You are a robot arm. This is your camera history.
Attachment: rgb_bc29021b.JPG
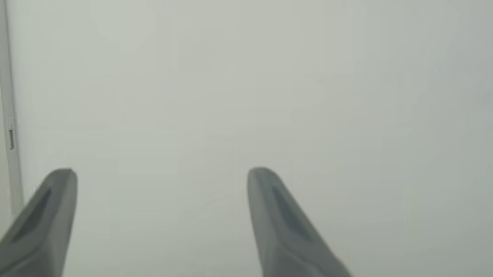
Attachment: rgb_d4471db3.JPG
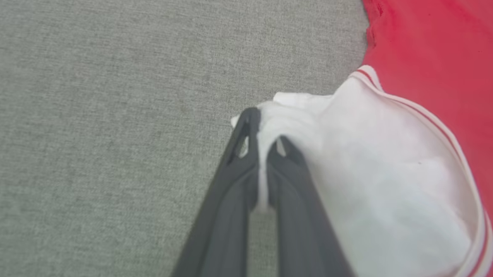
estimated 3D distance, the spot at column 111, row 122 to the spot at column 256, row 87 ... 8.2 centimeters
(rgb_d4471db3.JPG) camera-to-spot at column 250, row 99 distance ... 18.3 centimeters
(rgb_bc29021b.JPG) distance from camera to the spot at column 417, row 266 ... 62.8 centimeters
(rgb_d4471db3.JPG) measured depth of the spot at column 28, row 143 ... 16.5 centimeters
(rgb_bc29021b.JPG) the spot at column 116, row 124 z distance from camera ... 70.8 centimeters
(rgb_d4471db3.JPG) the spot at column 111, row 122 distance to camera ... 17.2 centimeters
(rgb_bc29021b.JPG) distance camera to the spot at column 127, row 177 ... 72.3 centimeters
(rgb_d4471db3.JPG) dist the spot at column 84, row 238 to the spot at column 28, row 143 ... 5.7 centimeters
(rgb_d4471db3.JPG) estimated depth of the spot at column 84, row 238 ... 15.5 centimeters
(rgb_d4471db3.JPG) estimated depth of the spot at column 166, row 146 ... 17.1 centimeters
